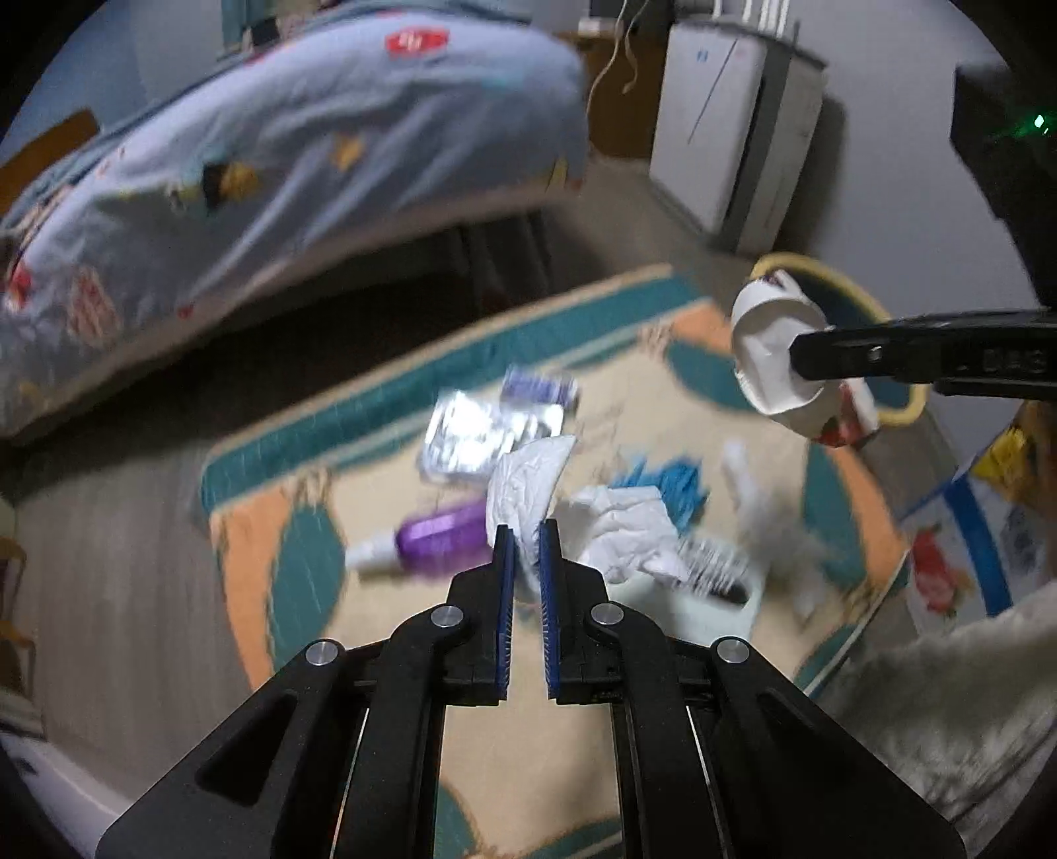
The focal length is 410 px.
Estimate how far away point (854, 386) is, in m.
0.144
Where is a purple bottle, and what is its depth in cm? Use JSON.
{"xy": [446, 541], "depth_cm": 23.6}
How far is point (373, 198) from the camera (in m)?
0.374
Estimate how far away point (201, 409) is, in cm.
59.1
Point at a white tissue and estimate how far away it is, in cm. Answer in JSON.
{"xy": [618, 532], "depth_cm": 15.4}
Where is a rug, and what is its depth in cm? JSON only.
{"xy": [324, 475], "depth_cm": 28.0}
